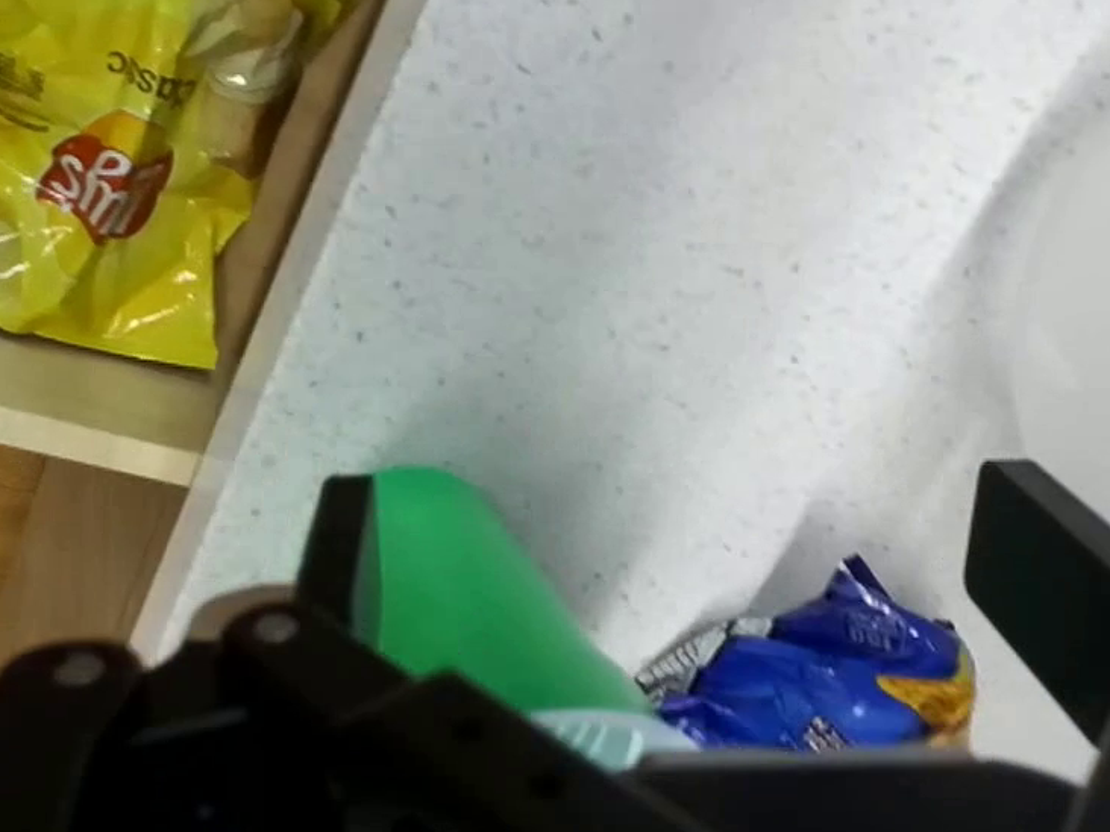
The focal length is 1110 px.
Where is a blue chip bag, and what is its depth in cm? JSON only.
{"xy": [845, 675], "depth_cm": 33.6}
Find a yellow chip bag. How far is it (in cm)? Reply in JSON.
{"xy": [158, 3], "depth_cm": 36.9}
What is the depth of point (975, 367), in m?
0.345
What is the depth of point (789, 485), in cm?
34.9
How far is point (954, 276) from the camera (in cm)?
32.6
